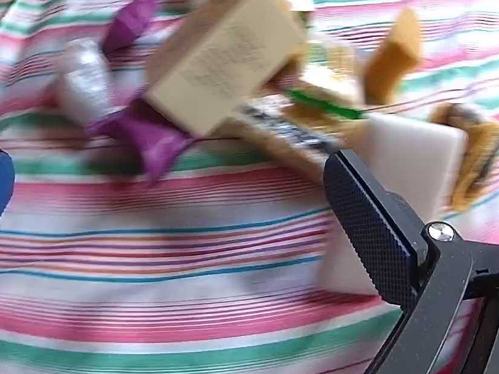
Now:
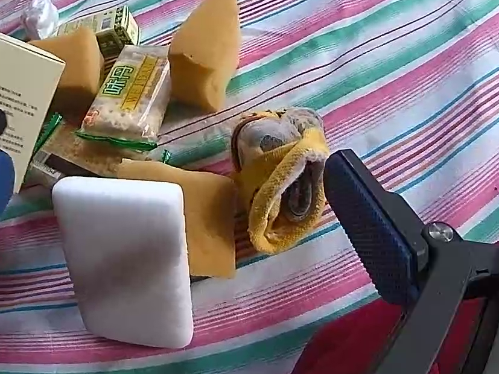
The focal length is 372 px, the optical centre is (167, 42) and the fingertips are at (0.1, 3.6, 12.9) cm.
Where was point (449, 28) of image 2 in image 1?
out of view
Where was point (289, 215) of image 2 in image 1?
[475, 179]
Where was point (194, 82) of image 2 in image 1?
[393, 72]
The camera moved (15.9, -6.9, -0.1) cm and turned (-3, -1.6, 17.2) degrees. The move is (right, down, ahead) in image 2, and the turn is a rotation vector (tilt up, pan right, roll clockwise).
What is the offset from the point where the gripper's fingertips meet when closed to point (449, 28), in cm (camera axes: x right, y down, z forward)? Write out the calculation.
In image 1: out of view, so can't triangulate
Depth by eye ≈ 22.6 cm
Right of the camera ≈ 21.8 cm
Down from the camera ≈ -1.1 cm
From the fingertips = (right, down, depth) - fingertips = (21.8, -1.1, 22.6) - (0.1, 3.6, 12.9) = (21.7, -4.7, 9.7) cm
Between the fingers? no
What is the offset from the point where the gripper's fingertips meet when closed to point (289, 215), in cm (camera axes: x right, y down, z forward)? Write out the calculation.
In image 1: (475, 179)
Lens distortion: too large to triangulate
Depth by eye ≈ 16.4 cm
Right of the camera ≈ 6.1 cm
Down from the camera ≈ 8.6 cm
From the fingertips = (right, down, depth) - fingertips = (6.1, 8.6, 16.4) - (0.1, 3.6, 12.9) = (6.0, 5.0, 3.5) cm
Between the fingers? no
